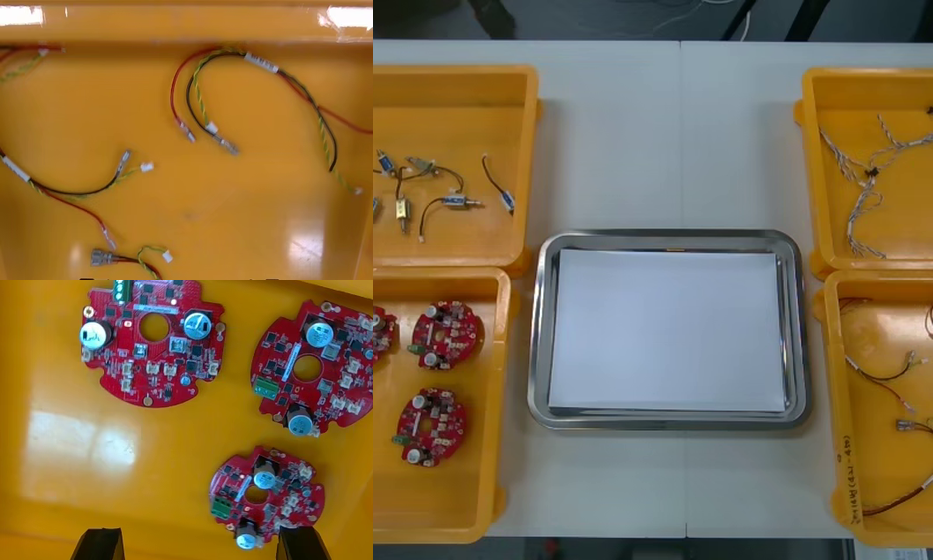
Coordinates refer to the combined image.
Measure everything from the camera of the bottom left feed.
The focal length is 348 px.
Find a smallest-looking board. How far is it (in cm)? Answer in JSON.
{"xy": [266, 497], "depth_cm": 28.3}
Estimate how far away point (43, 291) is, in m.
0.221
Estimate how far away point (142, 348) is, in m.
0.224
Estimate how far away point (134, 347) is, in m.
0.224
